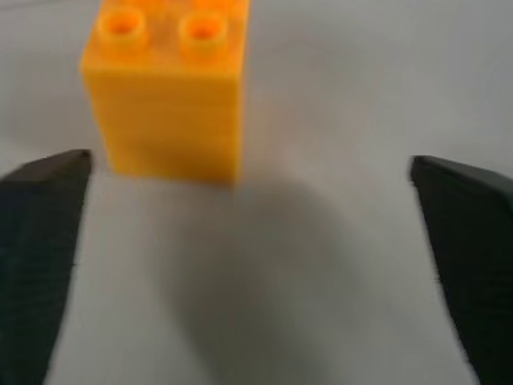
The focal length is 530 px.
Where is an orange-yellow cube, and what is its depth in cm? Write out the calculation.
Position in the image: (170, 67)
Opposite edges: (80, 65), (242, 75)
Size in the image = sqrt((242 - 80)**2 + (75 - 65)**2) = 162 px
Real size ~ 3.4 cm
Distance = focal length * real size / size in the image = 530 * 3.4 / 162 = 11.1 cm
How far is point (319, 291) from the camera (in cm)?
11.2
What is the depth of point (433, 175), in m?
0.094
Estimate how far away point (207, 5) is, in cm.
11.9
